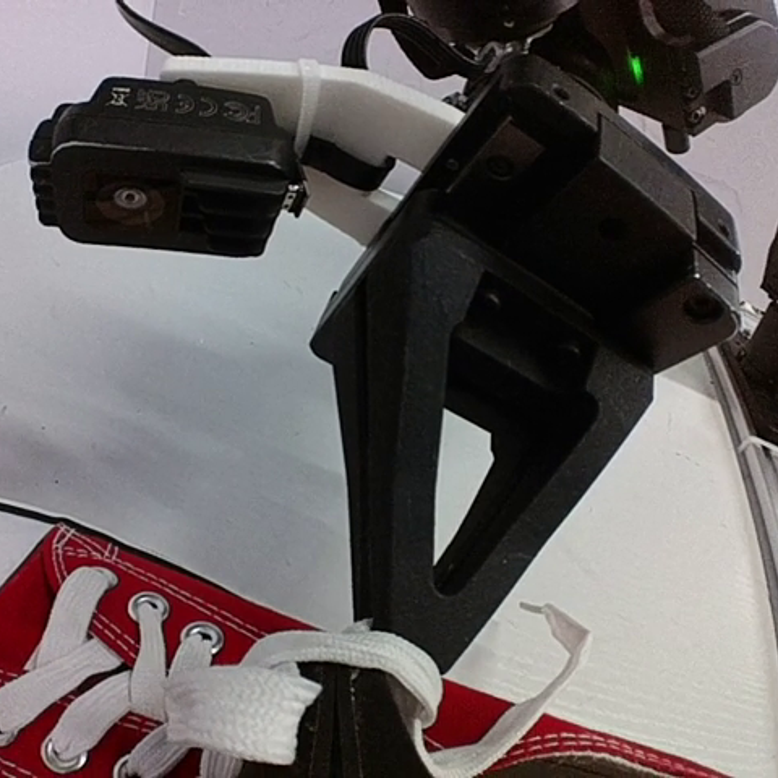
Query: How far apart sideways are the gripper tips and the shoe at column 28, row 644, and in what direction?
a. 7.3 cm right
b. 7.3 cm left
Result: b
